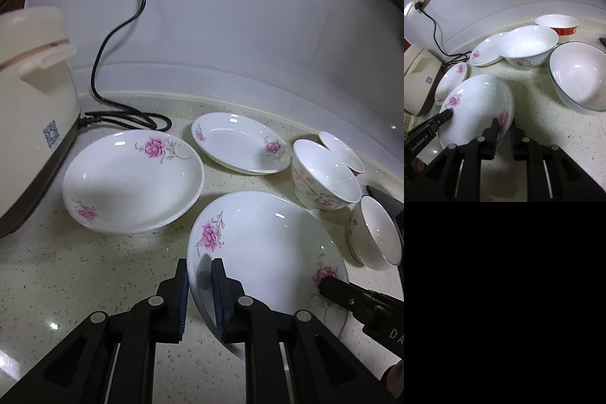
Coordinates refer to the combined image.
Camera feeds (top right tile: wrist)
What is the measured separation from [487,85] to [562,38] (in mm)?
189

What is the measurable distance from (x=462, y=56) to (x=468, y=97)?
272mm

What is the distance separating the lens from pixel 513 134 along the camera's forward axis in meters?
0.084

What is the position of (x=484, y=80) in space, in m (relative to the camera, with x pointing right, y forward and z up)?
(-0.036, 0.163, 0.036)

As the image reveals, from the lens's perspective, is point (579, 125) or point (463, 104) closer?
point (579, 125)

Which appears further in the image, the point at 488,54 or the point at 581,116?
the point at 488,54

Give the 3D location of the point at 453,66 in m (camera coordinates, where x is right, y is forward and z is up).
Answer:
(-0.186, 0.291, 0.122)

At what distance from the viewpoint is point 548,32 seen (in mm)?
129

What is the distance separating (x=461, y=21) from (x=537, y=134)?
39.7 cm

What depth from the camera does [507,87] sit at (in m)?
0.129

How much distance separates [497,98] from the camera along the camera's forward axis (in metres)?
0.148

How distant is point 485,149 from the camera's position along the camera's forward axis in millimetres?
68

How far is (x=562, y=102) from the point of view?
123 millimetres

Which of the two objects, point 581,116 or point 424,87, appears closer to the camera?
point 581,116

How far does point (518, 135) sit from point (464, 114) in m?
0.119

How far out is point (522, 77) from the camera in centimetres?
17.1

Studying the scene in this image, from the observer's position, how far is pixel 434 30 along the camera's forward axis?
232 mm
